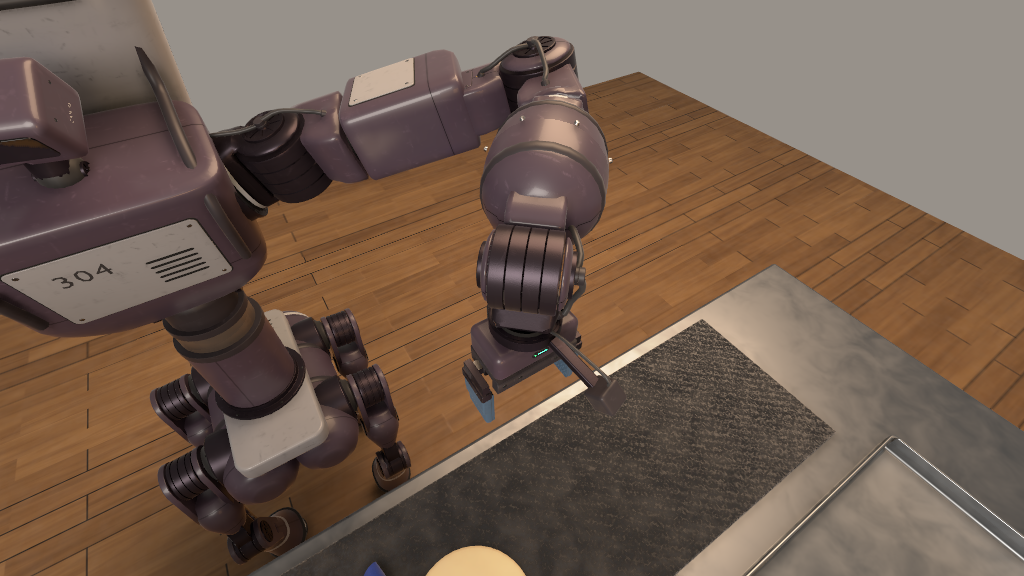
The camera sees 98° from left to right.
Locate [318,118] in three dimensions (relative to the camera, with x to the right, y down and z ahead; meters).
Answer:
(-0.262, -0.230, 0.607)

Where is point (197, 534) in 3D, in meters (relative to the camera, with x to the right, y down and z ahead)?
(-0.966, 0.757, 1.375)

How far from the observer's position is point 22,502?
1437 mm

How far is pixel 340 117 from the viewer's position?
57.2 centimetres

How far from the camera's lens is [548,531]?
26.32 inches

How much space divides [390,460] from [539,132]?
3.512 ft

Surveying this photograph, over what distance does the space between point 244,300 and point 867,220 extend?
9.600 feet

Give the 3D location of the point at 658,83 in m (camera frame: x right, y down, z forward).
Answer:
(1.183, -1.651, 3.615)

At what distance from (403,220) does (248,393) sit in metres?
1.577

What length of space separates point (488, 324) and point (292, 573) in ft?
1.685

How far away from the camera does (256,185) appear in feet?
2.116

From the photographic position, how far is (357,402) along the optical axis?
1.103m

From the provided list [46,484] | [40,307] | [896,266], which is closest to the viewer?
[40,307]

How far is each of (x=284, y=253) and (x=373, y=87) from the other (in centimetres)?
189.8

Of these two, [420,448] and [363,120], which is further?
[420,448]

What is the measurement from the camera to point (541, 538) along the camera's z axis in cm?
66.2

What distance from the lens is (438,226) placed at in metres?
2.382

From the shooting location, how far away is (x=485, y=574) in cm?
62.7

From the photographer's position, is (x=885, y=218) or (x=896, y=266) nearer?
(x=896, y=266)

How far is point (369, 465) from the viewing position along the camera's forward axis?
152.0 cm

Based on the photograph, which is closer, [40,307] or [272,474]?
[40,307]

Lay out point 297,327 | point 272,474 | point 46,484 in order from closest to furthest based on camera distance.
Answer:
1. point 272,474
2. point 297,327
3. point 46,484

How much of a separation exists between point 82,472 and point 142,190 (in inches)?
62.30
